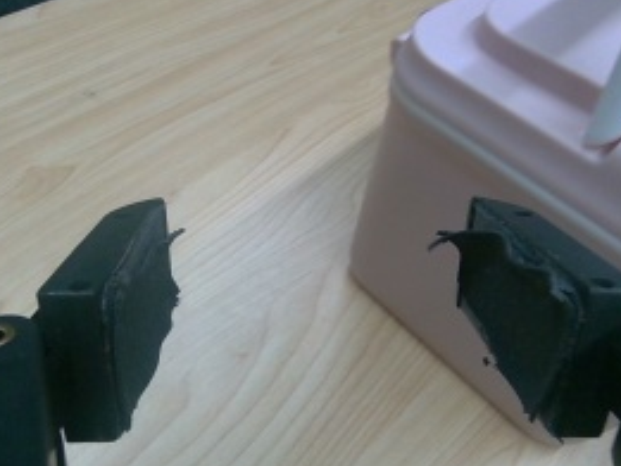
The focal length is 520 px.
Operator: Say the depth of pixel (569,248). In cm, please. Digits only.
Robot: 8.7
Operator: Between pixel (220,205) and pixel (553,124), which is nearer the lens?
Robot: pixel (553,124)
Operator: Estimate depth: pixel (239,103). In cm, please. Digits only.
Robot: 37.6
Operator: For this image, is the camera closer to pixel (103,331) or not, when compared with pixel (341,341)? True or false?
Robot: true
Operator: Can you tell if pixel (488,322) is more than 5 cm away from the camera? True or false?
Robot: true
